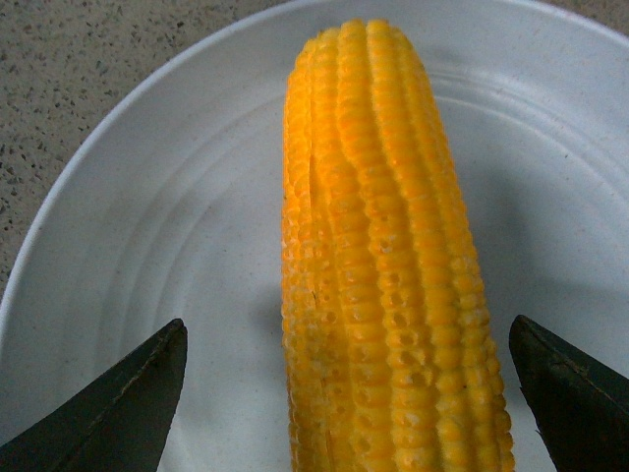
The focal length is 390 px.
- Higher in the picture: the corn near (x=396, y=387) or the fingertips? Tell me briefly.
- In the picture, the fingertips appear higher than the corn near (x=396, y=387).
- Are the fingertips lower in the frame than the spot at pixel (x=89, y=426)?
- No.
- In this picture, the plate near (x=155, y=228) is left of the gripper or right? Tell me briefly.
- Confirmed: left.
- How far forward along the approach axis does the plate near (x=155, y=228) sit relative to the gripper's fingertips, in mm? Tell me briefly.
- Roughly 30 mm ahead of the tips.
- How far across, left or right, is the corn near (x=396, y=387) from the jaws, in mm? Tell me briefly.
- Something like 8 mm right.
